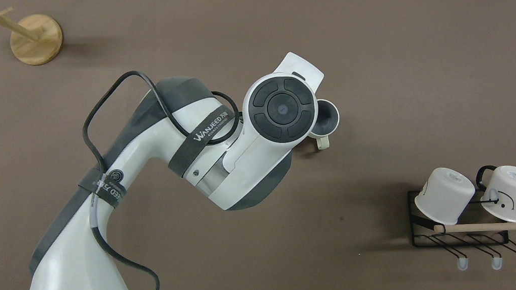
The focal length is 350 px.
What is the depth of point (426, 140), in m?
0.851
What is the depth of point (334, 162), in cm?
84.8
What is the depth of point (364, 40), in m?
0.883
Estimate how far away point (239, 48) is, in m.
0.878
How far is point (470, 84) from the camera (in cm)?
87.3
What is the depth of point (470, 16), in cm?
88.5
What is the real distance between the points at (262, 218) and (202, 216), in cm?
14.6
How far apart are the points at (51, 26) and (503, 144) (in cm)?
117.1
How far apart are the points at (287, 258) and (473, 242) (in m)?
0.443
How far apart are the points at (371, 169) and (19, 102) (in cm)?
89.8
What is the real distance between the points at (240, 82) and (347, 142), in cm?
30.6
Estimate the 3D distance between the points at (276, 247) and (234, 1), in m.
0.627
